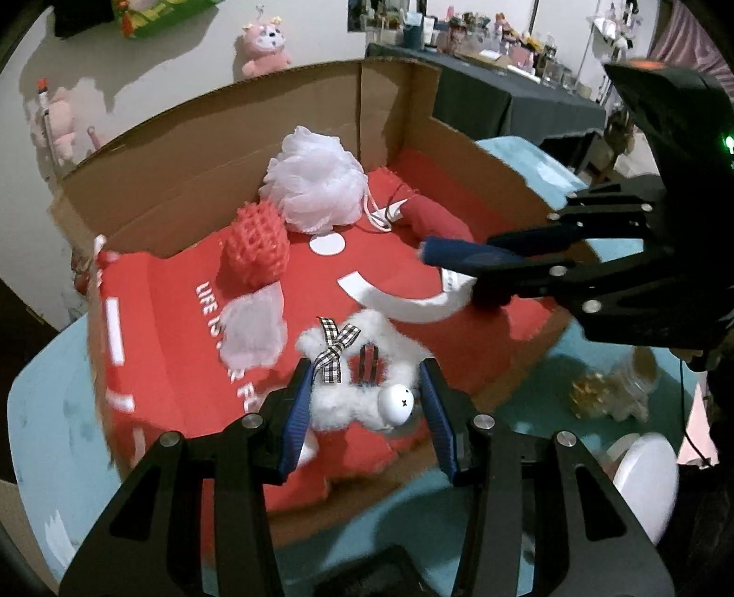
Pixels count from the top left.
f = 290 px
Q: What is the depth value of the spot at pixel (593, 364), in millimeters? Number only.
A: 205
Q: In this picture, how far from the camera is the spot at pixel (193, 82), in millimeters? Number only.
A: 600
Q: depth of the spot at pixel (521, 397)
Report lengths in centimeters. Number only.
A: 19.2
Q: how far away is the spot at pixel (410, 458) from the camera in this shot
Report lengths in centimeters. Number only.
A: 14.3
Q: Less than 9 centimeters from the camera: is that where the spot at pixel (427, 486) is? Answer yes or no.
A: No.
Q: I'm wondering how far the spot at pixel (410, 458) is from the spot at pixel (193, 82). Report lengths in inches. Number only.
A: 42.7
